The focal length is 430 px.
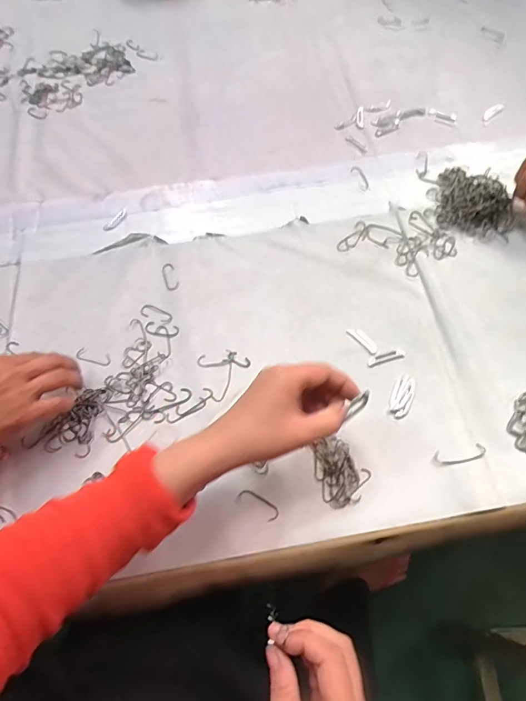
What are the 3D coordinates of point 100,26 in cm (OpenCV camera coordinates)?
(-30.1, -60.1, 79.1)

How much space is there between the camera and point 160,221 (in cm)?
58.3

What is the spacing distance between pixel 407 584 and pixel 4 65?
1333mm

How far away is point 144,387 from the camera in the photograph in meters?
0.47

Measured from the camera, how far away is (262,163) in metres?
0.62

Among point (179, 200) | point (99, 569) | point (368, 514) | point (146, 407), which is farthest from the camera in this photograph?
point (179, 200)

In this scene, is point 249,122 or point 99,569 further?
point 249,122

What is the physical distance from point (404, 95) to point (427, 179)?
7.64 inches

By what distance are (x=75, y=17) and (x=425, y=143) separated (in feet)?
2.31

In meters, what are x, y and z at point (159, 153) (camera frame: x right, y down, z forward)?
(-0.153, -0.291, 0.630)

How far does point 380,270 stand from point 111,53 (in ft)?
2.11

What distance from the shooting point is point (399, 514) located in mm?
404

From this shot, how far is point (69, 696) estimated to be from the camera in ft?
1.21

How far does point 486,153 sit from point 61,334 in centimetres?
61.0

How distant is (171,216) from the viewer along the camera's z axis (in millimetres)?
584

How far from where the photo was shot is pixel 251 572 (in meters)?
0.39

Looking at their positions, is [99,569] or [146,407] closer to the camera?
[99,569]

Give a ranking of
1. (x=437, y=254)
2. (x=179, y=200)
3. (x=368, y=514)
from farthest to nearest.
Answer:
1. (x=179, y=200)
2. (x=437, y=254)
3. (x=368, y=514)

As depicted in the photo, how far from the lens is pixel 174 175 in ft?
2.03

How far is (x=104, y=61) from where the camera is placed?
757mm

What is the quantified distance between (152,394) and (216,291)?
0.15 metres

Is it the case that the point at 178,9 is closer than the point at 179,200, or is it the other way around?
the point at 179,200

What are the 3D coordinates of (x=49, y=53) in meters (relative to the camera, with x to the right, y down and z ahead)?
(-0.385, -0.536, 0.769)
